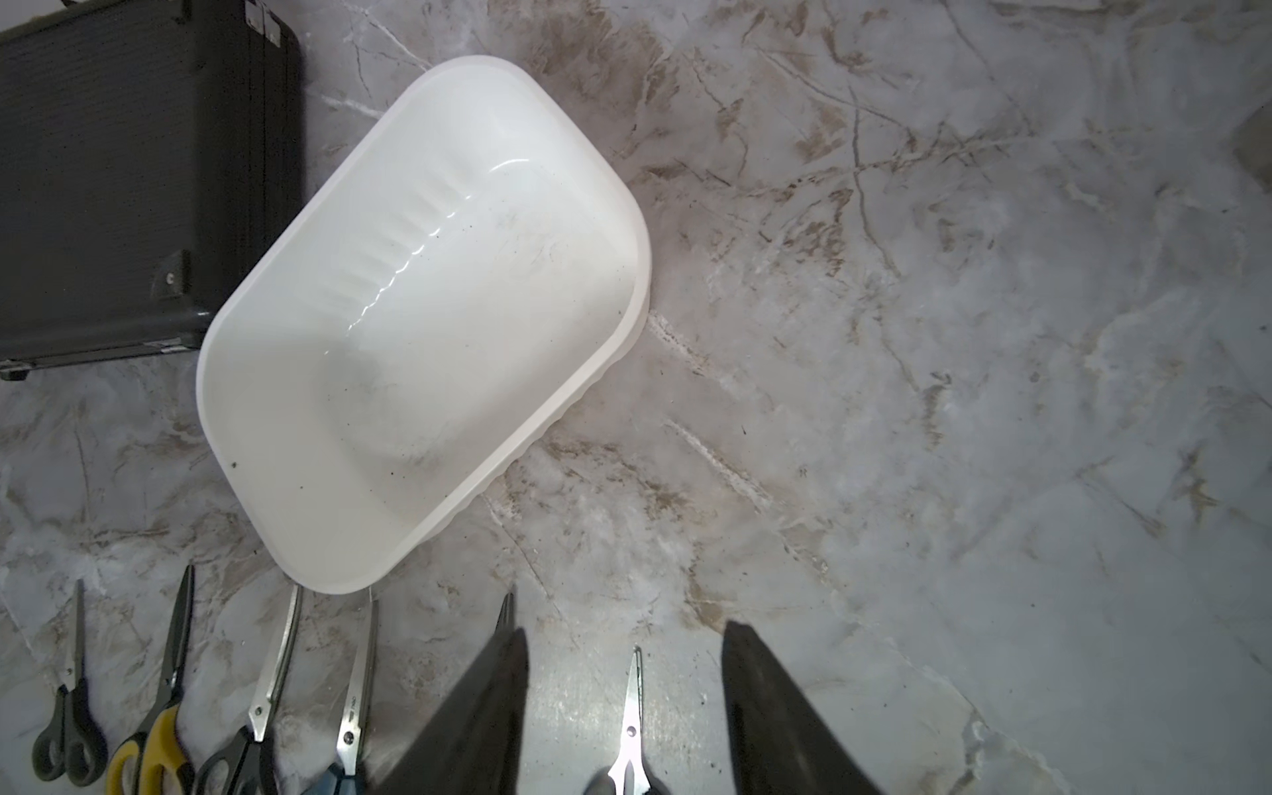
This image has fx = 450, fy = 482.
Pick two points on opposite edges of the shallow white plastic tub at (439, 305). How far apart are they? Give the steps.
Physical size ≈ 24.7 cm
Opposite edges: (236, 494), (592, 146)
Apparent size = √((592 - 236)² + (494 - 146)²) = 498 px
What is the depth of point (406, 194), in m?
0.259
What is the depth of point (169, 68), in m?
0.264
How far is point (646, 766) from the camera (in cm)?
24.6
